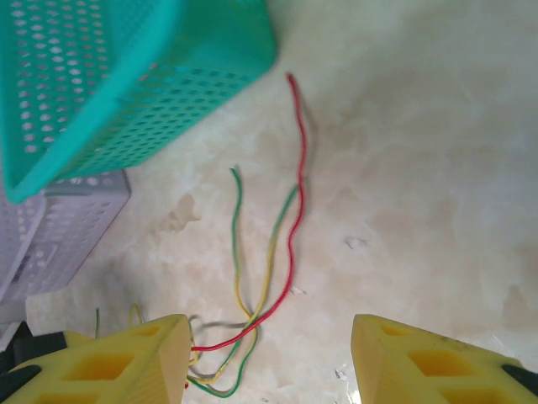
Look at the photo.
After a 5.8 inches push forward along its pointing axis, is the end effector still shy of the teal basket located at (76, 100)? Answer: Yes
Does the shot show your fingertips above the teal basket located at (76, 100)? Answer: No
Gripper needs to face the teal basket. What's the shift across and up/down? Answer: Left: 7.4 inches, then up: 1.0 inches
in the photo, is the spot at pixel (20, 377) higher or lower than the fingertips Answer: Lower
